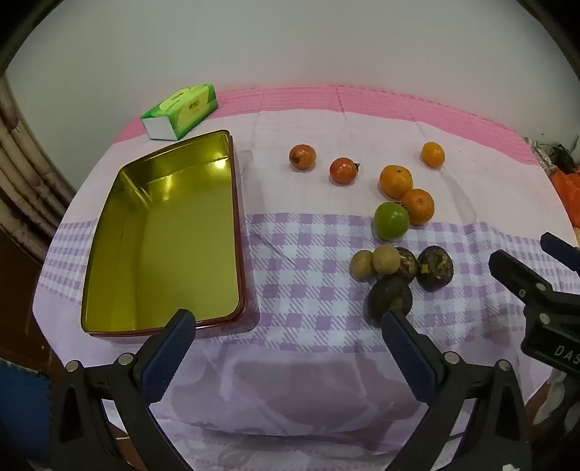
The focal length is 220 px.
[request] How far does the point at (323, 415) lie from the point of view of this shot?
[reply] 5.4 inches
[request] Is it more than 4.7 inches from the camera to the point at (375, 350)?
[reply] yes
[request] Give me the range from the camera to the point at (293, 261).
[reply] 8.1 inches
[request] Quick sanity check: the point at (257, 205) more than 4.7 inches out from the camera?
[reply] yes
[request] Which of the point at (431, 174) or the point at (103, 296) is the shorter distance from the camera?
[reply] the point at (103, 296)
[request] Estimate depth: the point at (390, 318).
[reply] 3.7 inches
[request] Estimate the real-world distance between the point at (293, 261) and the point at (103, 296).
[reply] 8.4 inches
